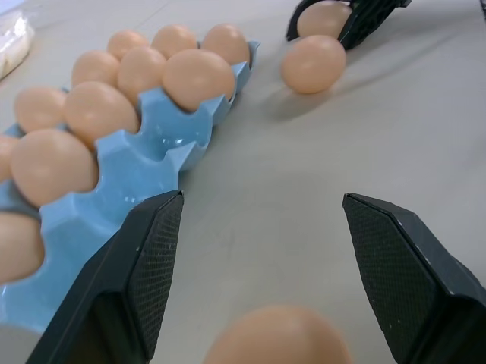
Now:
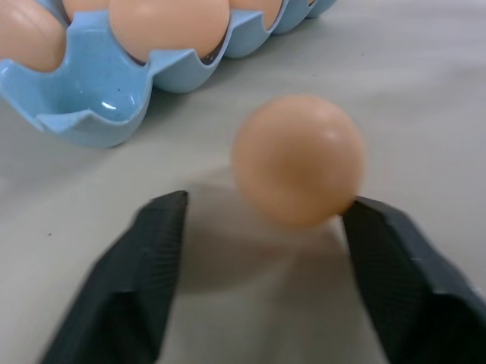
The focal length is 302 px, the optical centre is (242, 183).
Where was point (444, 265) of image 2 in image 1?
on the gripper
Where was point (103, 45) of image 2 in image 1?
[74, 233]
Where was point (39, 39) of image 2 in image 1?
[15, 251]
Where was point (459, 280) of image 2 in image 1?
on the gripper
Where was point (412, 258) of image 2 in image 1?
on the gripper
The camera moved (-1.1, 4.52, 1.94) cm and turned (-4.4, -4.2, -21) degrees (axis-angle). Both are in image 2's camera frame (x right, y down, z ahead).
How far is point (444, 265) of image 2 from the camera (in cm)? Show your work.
Match in image 1: it moves with the camera, so can't triangulate
Depth by eye: about 6.3 cm
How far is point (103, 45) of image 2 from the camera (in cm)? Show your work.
Match in image 1: (74, 233)
Lens distortion: small
With the camera's turn undone = (74, 233) rotated by (4.4, 4.2, 21) degrees = (100, 152)
Parallax in y = 152 - 45 = 107 px
Pixels from centre = 152 - 183 = -31 px
Depth = (focal length * move down - pixels from centre * move ahead) / parallax = (302 * 4.52 - (-31) * 1.94) / 107 = (1365.04 - (-60.14)) / 107 = 1425.18 / 107 = 13.3 cm
